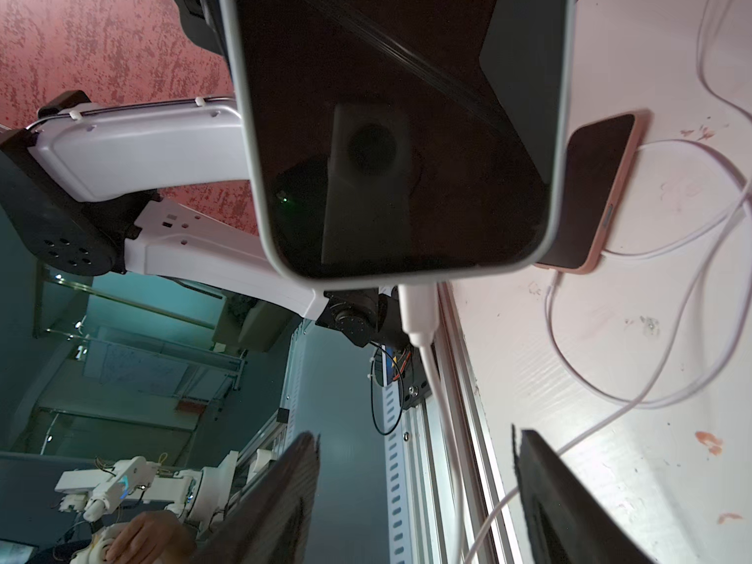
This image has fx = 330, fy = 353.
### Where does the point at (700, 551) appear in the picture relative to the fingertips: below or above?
Below.

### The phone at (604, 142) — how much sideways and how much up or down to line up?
0.182 meters to the right, 0.041 meters up.

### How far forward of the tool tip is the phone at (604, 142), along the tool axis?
Approx. 0.271 meters.

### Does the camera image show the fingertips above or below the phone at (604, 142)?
Below.

